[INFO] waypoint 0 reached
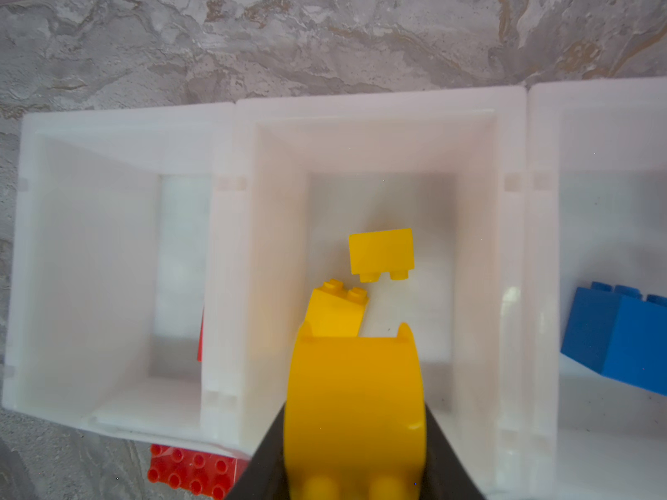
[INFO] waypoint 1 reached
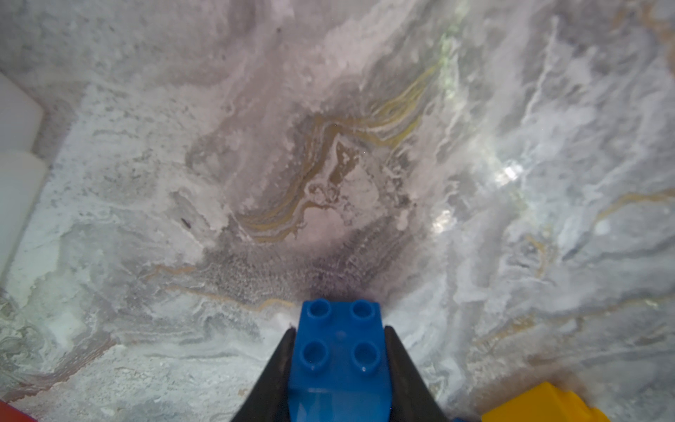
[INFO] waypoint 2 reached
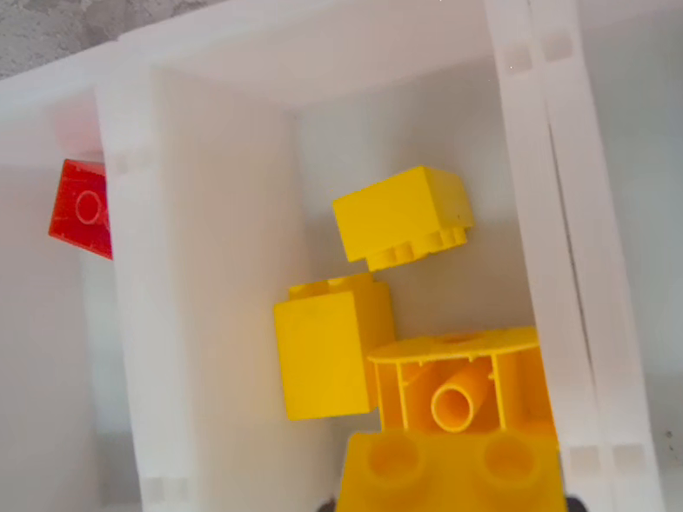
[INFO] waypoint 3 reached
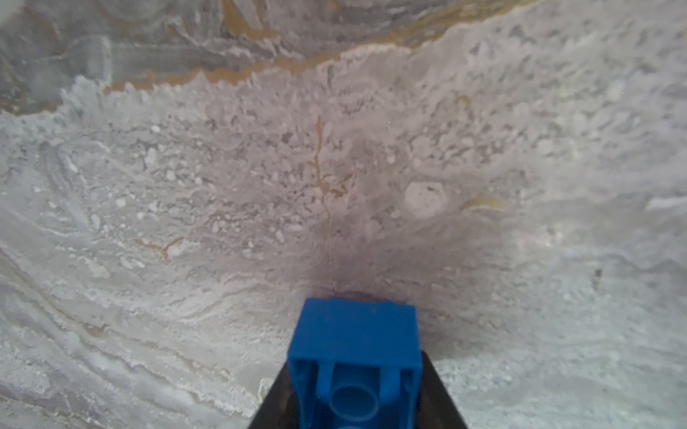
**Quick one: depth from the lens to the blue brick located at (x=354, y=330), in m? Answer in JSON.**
{"value_m": 0.088}

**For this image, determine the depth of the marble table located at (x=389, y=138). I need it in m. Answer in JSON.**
{"value_m": 0.076}

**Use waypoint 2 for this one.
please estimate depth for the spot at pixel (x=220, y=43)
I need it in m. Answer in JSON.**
{"value_m": 0.169}

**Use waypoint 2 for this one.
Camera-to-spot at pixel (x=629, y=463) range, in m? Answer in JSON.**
{"value_m": 0.123}

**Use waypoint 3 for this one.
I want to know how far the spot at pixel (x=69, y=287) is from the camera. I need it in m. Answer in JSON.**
{"value_m": 0.133}

